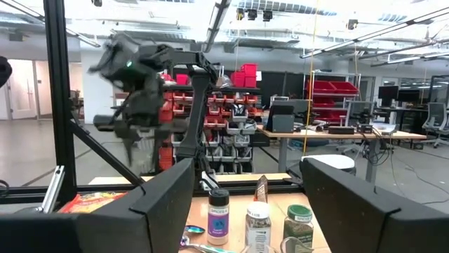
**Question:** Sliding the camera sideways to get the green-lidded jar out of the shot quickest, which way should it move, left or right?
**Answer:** left

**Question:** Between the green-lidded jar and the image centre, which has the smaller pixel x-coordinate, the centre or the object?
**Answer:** the centre

